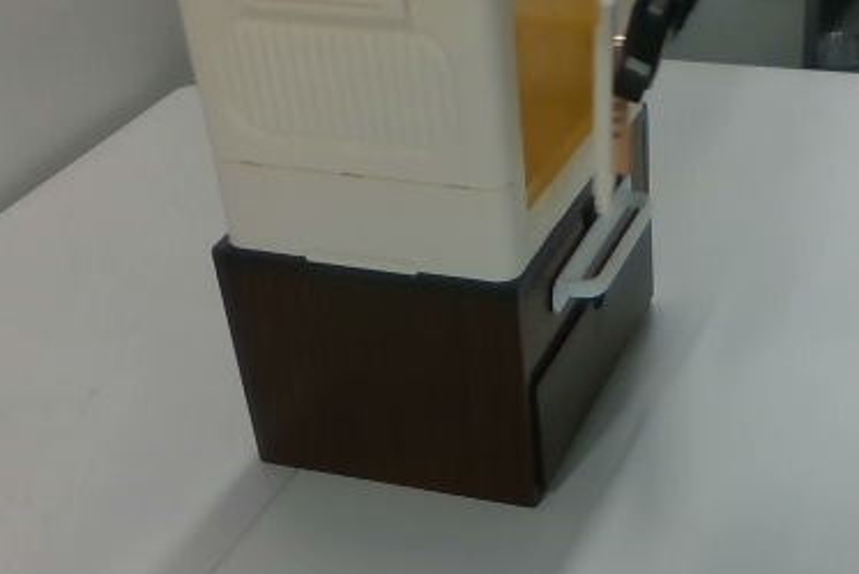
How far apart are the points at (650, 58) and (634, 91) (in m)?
0.04
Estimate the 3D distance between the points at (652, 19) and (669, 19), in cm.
1.1
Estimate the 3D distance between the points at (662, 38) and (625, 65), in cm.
6.1
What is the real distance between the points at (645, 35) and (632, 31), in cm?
1.0
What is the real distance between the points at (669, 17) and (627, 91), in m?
0.09
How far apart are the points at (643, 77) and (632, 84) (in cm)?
1.0
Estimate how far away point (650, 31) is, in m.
0.90
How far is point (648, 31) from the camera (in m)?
0.90
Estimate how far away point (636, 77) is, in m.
0.96
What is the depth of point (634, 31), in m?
0.90
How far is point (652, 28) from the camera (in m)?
0.90
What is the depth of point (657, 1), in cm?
87.7
